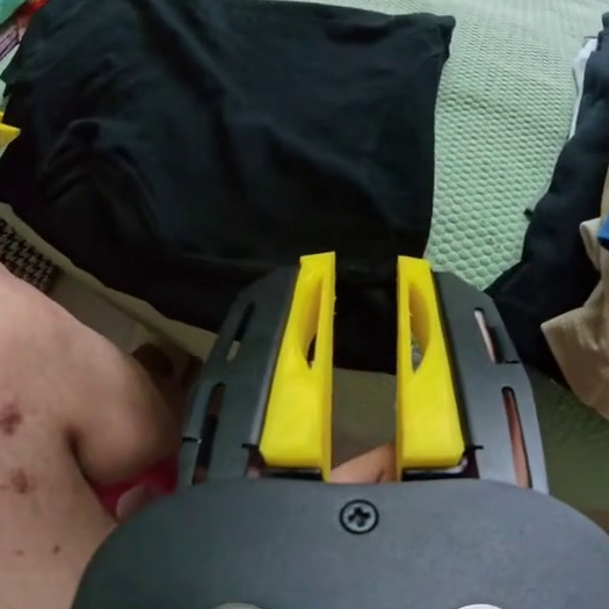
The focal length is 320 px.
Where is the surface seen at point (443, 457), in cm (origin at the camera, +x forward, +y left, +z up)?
(5.9, -2.7, -3.3)

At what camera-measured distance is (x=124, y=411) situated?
0.249 meters

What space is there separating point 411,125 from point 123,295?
30.2cm

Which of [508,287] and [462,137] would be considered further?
[462,137]

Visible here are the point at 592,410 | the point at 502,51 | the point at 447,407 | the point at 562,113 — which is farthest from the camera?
the point at 502,51

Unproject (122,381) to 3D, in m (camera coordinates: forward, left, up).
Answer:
(0.258, 0.157, -0.067)

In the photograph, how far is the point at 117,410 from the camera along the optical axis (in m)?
0.241

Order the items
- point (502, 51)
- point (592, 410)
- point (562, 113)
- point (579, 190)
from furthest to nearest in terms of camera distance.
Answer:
1. point (502, 51)
2. point (562, 113)
3. point (592, 410)
4. point (579, 190)

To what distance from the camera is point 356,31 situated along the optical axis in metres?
0.246

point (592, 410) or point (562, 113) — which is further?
point (562, 113)

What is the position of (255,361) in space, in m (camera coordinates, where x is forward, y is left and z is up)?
(0.083, 0.013, -0.014)

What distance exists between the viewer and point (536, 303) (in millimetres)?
141

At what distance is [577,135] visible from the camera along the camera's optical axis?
15.0cm

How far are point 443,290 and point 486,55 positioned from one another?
0.312 meters

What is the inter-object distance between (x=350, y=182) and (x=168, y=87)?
8.50 inches

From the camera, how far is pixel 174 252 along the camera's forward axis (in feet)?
0.781

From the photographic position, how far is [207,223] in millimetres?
230

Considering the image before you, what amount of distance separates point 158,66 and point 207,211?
19.7 centimetres

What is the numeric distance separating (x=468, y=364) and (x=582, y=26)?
54.1 centimetres

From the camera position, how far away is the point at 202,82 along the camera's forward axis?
0.840 ft

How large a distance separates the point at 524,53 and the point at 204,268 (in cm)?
38.2

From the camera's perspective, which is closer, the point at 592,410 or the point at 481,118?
the point at 592,410

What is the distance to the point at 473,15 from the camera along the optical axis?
0.248 meters
